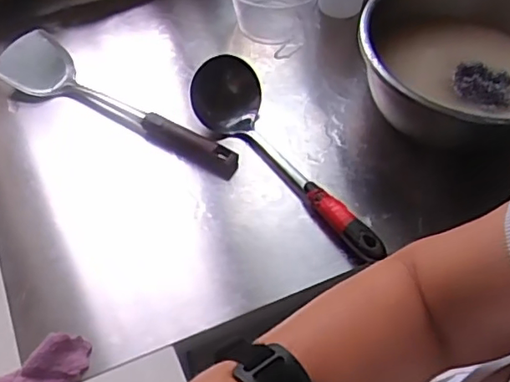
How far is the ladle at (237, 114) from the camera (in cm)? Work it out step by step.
Opposite edges: (213, 56), (367, 261)
Physical size: about 29.4 cm
Apparent size = sqrt((367 - 213)^2 + (261 - 56)^2) = 256 px
Focal length: about 570 px
Depth = focal length * physical size / apparent size = 570 * 29.4 / 256 = 65.5 cm
